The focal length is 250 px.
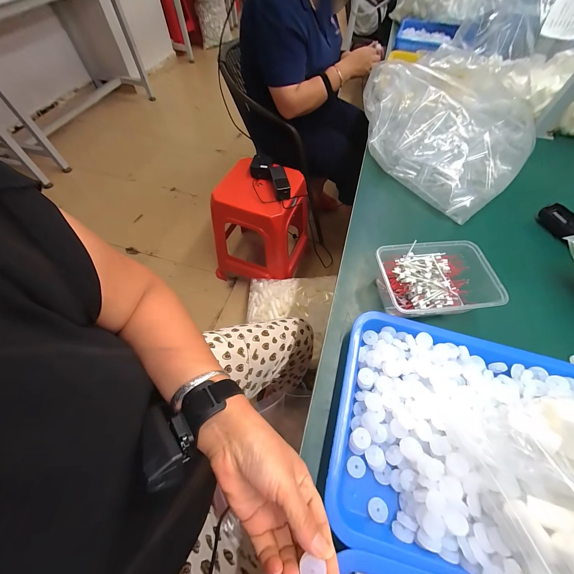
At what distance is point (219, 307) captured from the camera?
123.4 cm

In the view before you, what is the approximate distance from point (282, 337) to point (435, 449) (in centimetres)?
37.3

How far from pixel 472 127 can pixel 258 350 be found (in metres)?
0.66

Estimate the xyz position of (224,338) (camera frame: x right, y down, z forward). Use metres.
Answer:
(-0.136, 0.113, 0.553)

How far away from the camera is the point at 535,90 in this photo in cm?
66.5

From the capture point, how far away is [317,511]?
8.92 inches

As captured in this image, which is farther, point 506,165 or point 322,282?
point 322,282

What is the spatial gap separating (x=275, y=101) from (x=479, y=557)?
3.903 ft

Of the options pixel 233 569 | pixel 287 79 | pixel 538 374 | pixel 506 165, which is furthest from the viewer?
pixel 287 79

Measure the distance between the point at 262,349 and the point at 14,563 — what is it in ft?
1.33

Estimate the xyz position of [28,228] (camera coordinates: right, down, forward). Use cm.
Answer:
(-18.2, -4.1, 17.9)

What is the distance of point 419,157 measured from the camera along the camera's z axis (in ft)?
1.89

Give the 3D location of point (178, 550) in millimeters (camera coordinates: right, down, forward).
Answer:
(-147, 359, 345)

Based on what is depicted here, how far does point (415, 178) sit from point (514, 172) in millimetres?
221

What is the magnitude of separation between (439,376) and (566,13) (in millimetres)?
1031

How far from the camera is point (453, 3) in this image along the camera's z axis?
101.5 cm

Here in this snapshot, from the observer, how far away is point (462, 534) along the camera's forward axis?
247 mm

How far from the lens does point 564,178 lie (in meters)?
0.60

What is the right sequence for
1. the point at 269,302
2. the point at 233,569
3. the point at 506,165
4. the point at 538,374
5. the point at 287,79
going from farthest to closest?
the point at 287,79 → the point at 269,302 → the point at 506,165 → the point at 233,569 → the point at 538,374

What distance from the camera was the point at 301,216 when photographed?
4.225 feet

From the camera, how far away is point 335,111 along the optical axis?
1046mm

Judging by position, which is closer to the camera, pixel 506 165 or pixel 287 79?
pixel 506 165

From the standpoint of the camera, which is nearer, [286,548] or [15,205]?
[15,205]
